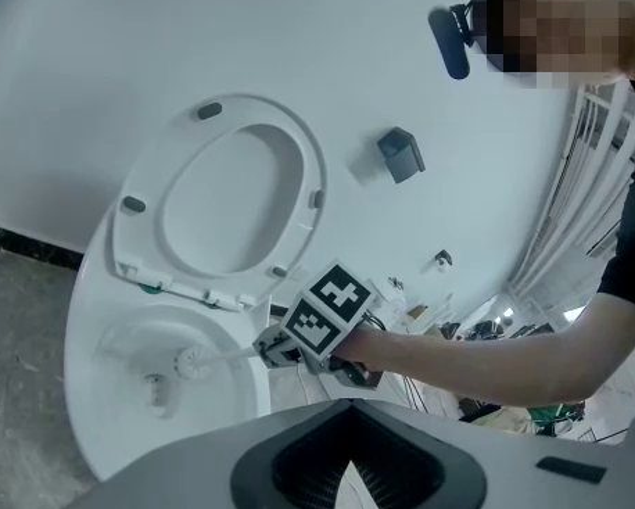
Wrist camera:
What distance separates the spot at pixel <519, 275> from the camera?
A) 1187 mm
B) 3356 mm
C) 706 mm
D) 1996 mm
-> B
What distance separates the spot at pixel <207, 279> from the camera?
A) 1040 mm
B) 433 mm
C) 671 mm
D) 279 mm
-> B
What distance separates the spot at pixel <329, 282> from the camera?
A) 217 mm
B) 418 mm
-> A
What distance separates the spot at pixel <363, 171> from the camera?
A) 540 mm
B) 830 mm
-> B
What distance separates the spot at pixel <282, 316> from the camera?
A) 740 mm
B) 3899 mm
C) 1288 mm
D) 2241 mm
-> C
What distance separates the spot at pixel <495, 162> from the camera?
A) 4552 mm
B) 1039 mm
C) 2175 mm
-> B
